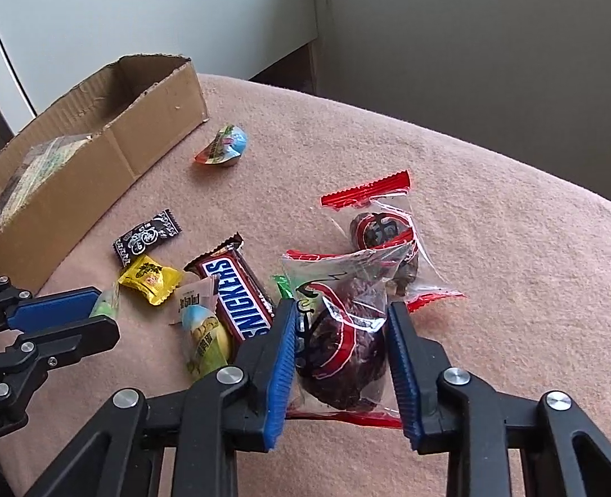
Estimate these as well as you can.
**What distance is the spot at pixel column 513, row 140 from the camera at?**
about 23.6 in

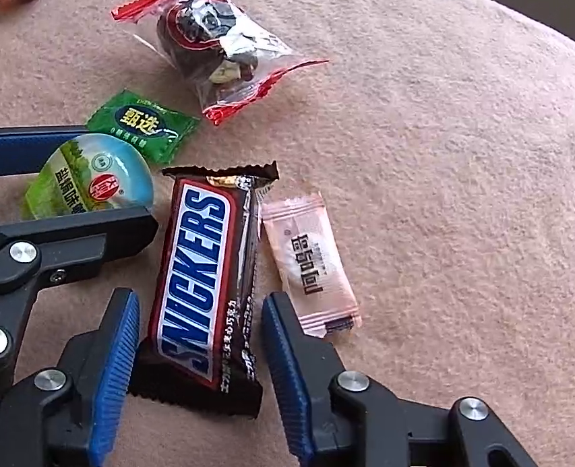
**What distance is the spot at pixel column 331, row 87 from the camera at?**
about 6.6 in

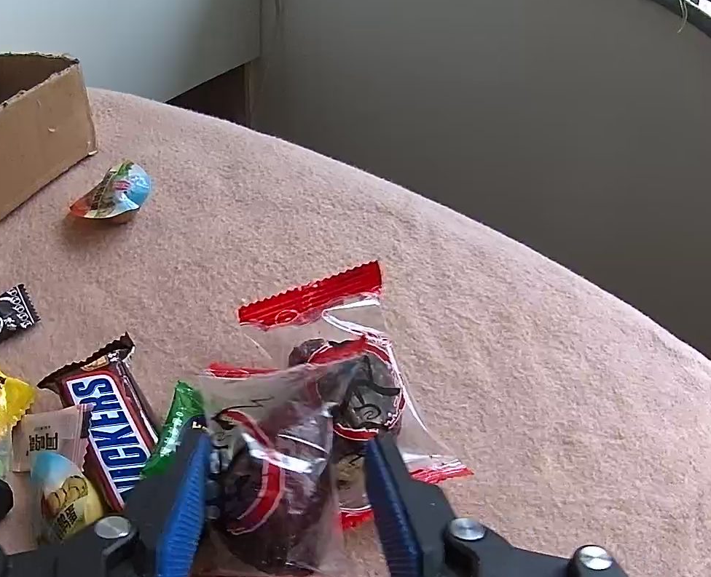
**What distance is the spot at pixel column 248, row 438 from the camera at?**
about 4.0 in

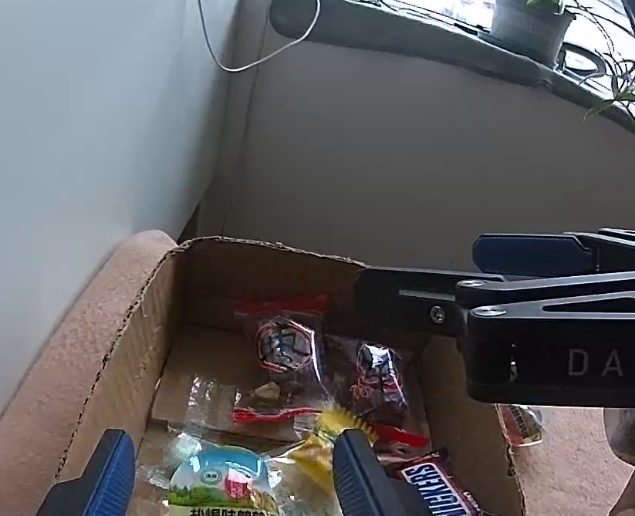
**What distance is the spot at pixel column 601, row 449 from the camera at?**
about 11.2 in

